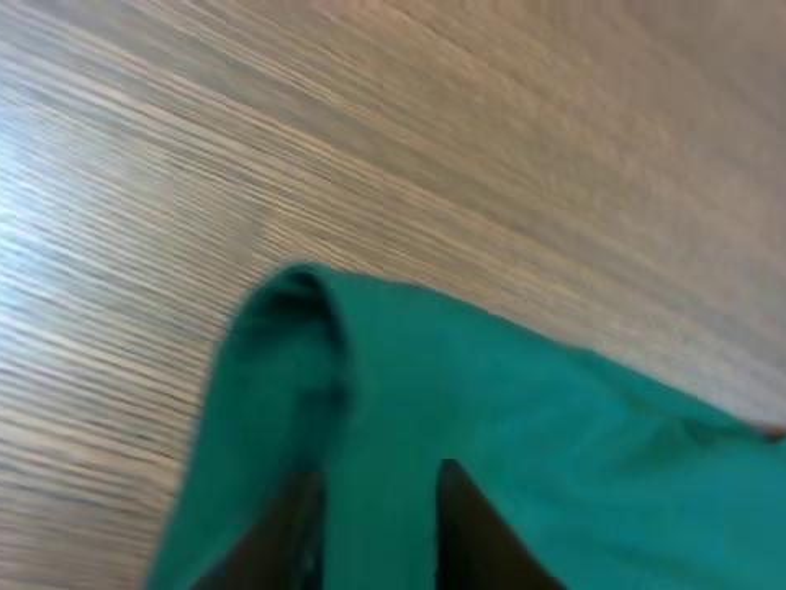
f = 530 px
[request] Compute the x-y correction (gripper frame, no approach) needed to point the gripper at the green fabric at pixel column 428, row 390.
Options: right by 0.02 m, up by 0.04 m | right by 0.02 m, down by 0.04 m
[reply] right by 0.02 m, down by 0.04 m
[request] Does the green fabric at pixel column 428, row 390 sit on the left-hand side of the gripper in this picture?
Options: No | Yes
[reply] No
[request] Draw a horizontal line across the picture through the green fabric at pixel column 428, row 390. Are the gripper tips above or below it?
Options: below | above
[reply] below
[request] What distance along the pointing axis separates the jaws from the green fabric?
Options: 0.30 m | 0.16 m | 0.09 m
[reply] 0.09 m
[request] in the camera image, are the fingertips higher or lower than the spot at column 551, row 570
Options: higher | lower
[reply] higher
